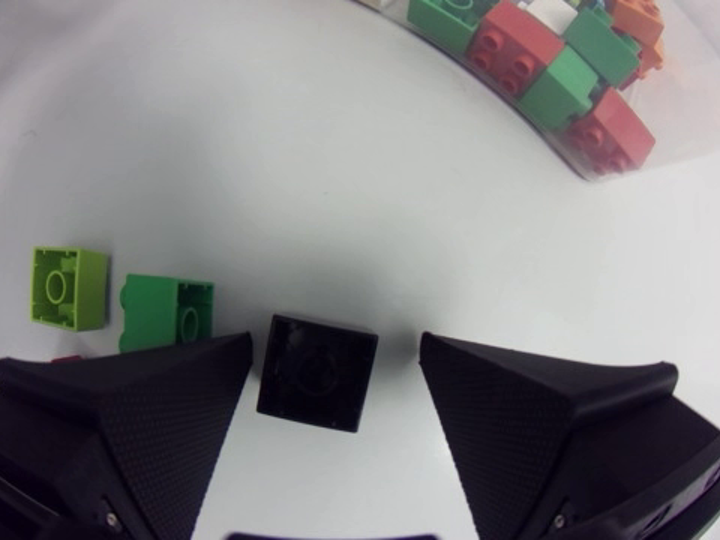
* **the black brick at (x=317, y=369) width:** 1.2 in
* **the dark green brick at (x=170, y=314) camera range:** 3.5 in
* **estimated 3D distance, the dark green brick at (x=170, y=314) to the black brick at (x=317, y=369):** 1.8 in
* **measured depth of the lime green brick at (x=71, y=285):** 4.1 in
